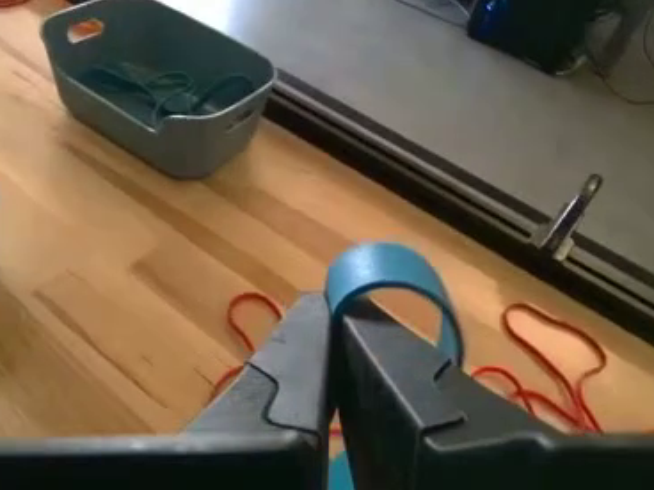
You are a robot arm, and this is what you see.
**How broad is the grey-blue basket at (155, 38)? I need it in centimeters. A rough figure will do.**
16

